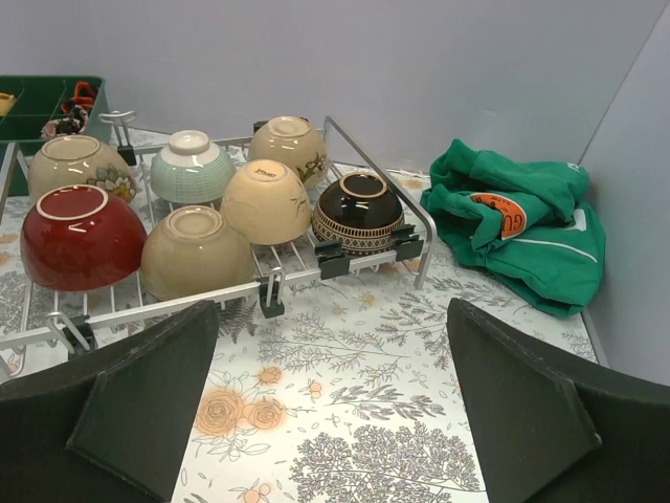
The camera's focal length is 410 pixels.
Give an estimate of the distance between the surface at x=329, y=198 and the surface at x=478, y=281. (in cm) 21.7 centimeters.
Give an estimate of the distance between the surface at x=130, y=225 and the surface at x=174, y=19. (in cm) 40.3 centimeters.
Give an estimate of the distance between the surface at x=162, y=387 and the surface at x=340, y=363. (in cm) 31.9 centimeters.
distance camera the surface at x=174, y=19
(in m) 0.628 meters.
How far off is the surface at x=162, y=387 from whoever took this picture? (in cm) 10.2 centimeters.
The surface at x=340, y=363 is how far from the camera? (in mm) 409 millimeters.
